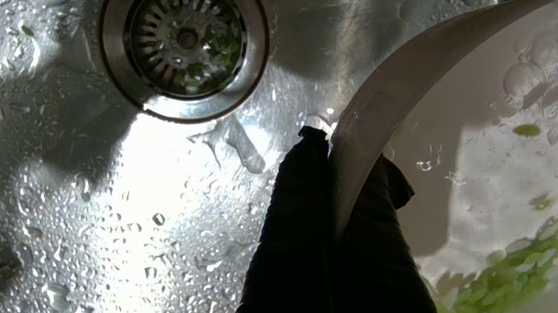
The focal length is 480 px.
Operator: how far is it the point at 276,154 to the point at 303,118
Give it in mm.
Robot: 36 millimetres
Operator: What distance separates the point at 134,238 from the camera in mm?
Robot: 389 millimetres
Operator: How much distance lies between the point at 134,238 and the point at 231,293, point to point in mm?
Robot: 98 millimetres
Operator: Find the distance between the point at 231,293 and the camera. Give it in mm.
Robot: 419 millimetres
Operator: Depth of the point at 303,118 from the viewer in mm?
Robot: 389 millimetres
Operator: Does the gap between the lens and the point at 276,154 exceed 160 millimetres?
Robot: yes
